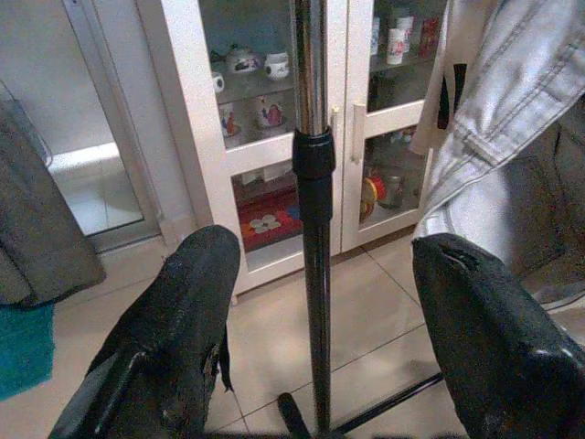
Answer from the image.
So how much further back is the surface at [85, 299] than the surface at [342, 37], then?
311 millimetres
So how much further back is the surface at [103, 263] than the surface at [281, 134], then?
348 millimetres
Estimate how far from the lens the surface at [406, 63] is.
902 millimetres
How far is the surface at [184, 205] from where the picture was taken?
1177 millimetres
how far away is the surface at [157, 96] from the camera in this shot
957 millimetres
